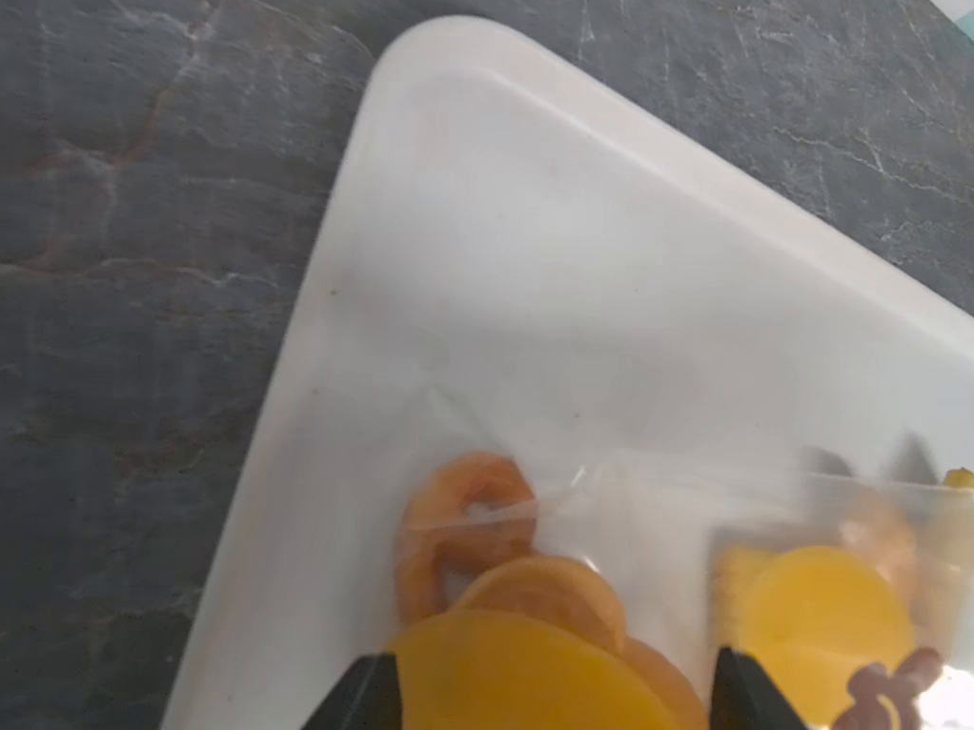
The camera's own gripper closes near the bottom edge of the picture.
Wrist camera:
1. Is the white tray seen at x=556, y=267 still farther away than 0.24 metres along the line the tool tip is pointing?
no
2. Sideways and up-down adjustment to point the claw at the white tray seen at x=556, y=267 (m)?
I'd say 0.002 metres right and 0.024 metres up.
